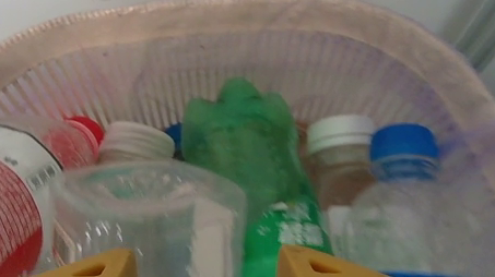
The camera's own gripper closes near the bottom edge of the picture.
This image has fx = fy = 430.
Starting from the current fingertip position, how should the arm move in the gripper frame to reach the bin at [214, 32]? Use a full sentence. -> Your fingertips get to the bin at [214, 32] if you move the hand 5 millimetres right, 8 millimetres up and 161 millimetres forward.
